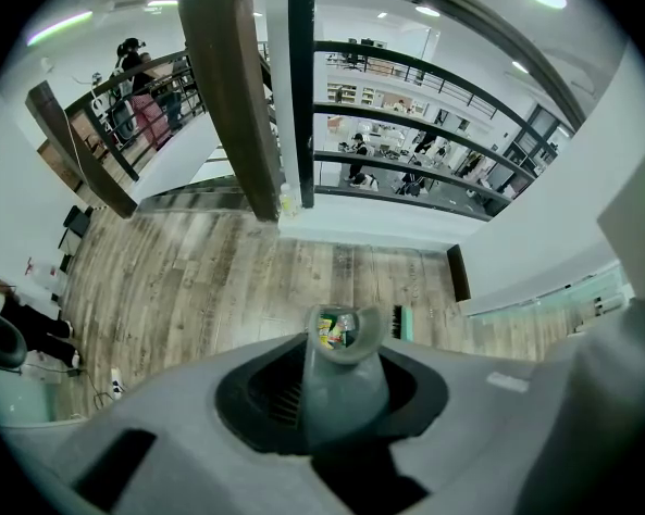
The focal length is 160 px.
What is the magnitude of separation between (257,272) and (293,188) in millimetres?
478

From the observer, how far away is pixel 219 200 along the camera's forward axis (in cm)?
103.7

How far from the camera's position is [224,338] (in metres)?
0.689

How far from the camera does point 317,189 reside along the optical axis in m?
0.773

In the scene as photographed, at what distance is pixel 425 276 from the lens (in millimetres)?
865

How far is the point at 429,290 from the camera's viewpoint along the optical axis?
829 millimetres

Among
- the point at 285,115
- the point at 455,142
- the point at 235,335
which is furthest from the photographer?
the point at 235,335

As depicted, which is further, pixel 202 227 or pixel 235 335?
pixel 202 227

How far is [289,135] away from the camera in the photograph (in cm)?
64.6

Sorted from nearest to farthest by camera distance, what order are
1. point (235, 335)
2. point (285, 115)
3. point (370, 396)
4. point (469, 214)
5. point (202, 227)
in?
point (370, 396)
point (285, 115)
point (235, 335)
point (469, 214)
point (202, 227)

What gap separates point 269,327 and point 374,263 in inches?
25.18

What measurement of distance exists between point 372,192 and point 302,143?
40.6cm

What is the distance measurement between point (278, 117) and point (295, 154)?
192 millimetres

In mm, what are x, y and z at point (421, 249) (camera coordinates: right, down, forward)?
(615, -50, 931)

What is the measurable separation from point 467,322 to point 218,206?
177.5cm

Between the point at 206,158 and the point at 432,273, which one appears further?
the point at 206,158

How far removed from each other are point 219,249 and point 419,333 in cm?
120.5

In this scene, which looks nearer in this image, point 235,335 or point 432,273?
point 235,335

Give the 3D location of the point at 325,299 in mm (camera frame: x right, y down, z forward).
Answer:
(16, 207, 796)

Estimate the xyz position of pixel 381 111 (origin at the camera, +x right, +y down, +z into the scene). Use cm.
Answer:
(18.8, -46.8, 40.3)

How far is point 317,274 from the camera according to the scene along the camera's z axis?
33.35 inches

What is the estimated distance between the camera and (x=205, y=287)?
78.5cm

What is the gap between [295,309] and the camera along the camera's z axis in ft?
2.524
